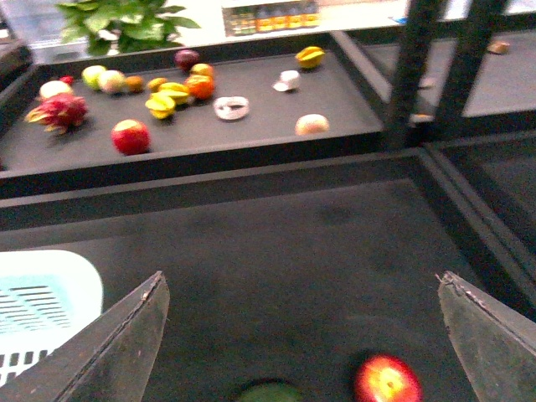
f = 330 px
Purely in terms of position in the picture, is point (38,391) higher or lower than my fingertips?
lower
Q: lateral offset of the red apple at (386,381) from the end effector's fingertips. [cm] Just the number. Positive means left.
-13
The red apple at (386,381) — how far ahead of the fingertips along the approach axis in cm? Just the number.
16
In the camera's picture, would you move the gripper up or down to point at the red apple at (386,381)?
down
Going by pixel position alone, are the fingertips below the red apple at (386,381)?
no
